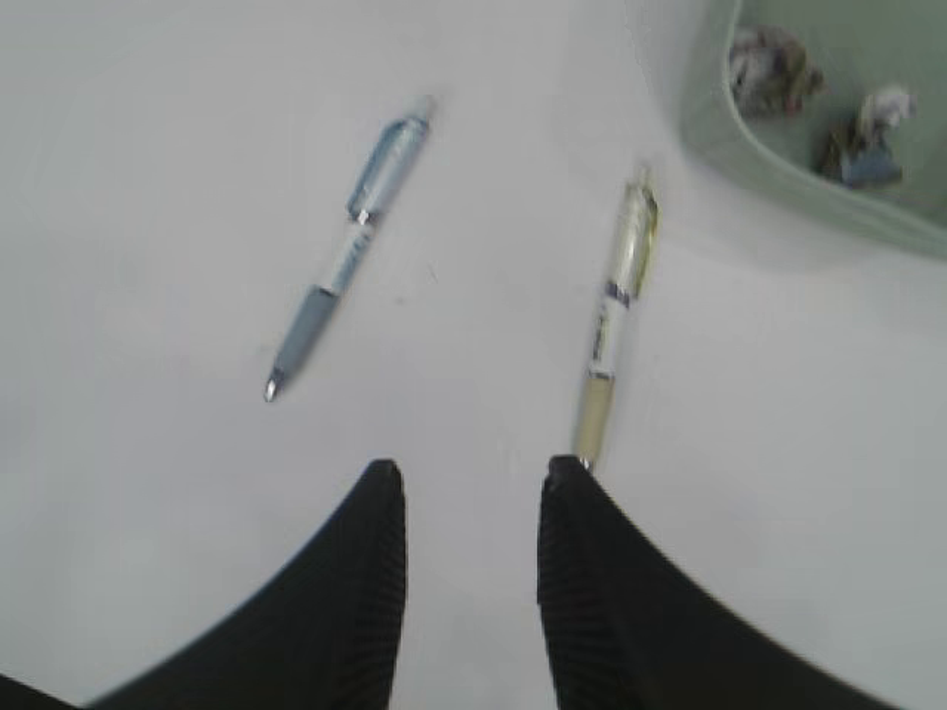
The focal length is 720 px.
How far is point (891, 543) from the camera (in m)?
0.323
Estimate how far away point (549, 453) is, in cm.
32.2
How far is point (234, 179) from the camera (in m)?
0.315
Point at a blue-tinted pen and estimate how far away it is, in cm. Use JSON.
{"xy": [403, 139], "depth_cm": 31.0}
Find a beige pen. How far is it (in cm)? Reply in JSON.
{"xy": [637, 228], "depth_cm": 30.6}
